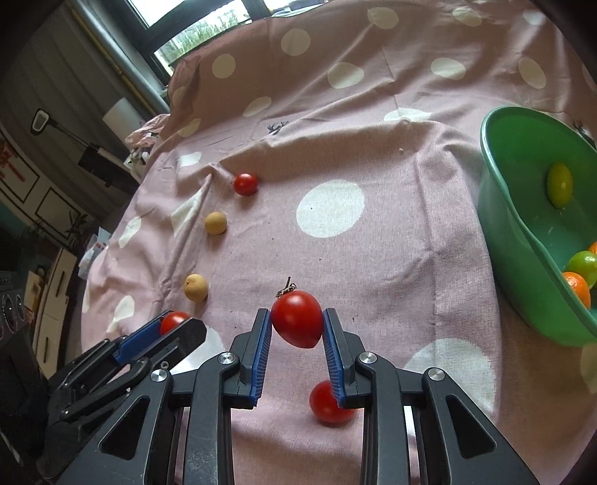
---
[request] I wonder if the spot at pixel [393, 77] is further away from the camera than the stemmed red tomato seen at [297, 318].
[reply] Yes.
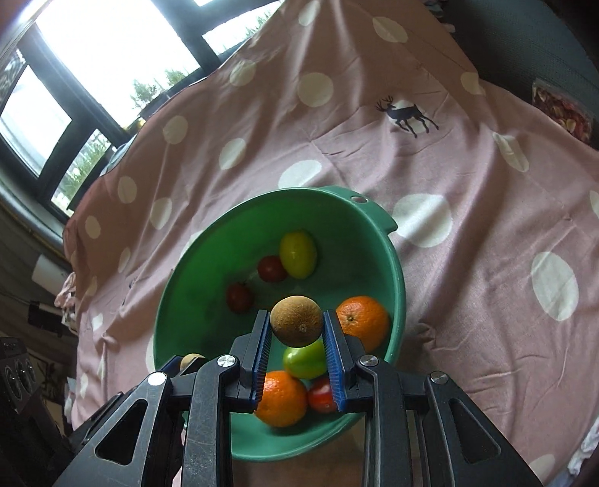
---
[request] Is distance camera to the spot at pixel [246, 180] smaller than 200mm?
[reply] No.
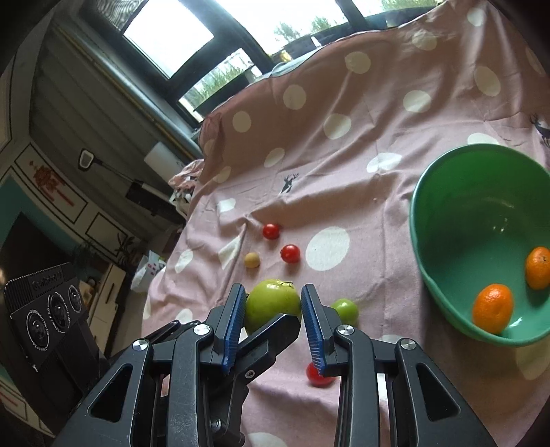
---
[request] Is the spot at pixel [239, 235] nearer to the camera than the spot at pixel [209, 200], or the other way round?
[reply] The spot at pixel [239, 235] is in front.
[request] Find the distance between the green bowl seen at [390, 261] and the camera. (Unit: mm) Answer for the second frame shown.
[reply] About 120mm.
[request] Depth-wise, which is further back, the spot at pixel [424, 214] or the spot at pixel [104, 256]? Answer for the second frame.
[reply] It would be the spot at pixel [104, 256].
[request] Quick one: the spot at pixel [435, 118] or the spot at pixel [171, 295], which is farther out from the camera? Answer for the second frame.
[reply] That's the spot at pixel [435, 118].
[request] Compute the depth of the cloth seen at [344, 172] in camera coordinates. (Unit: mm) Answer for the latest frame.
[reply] 351mm.
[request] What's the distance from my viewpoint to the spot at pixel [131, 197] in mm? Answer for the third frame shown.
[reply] That's 1181mm.
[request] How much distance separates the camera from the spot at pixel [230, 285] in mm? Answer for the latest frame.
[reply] Estimated at 333mm.
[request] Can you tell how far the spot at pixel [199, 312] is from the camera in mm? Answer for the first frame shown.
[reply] Looks like 213mm.
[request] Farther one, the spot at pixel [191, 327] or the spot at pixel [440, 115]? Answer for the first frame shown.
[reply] I think the spot at pixel [440, 115].
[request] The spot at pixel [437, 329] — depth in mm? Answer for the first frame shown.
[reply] It's 118mm away.
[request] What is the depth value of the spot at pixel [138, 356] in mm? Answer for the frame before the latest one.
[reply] The camera is 286mm from the spot at pixel [138, 356].
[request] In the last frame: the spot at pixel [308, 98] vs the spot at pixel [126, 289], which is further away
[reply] The spot at pixel [126, 289] is more distant.
